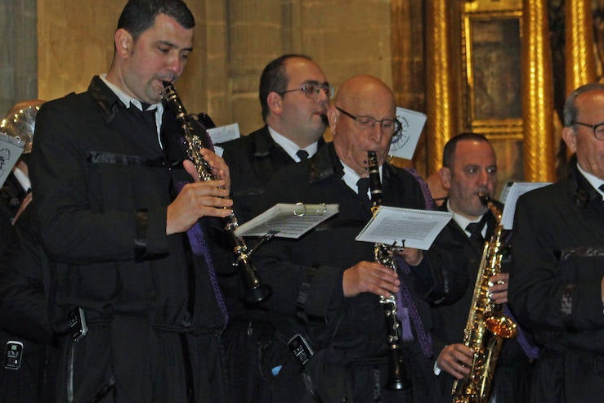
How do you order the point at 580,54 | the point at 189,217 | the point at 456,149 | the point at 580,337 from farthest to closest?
the point at 580,54, the point at 456,149, the point at 580,337, the point at 189,217

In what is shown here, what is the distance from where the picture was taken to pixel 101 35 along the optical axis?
10.4 m

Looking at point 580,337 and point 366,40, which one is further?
point 366,40

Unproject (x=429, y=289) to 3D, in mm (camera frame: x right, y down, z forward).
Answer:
(506, 351, 5888)

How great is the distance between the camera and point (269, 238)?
5.62 metres

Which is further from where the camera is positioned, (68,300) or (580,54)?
(580,54)

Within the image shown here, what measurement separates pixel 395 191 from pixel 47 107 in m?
1.56

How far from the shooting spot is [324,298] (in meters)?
5.49

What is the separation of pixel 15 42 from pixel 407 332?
13.6 feet

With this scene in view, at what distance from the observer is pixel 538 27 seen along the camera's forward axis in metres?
12.1

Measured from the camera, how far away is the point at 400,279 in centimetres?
576

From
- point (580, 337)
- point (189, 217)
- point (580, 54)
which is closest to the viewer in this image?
point (189, 217)

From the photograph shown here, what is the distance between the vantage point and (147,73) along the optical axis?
513 centimetres

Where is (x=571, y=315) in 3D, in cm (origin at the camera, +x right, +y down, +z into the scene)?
(101, 43, 551)

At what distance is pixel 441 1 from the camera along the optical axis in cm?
1241

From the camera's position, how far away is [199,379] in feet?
16.4

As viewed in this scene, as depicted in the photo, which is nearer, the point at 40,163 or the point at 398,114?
the point at 40,163

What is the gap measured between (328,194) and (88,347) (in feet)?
4.51

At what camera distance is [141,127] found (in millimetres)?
5149

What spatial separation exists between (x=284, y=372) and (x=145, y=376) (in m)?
0.97

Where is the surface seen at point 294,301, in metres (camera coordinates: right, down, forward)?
(-0.03, 0.37, 5.53)

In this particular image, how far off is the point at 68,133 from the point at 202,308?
0.74m

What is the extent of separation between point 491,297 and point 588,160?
87 cm
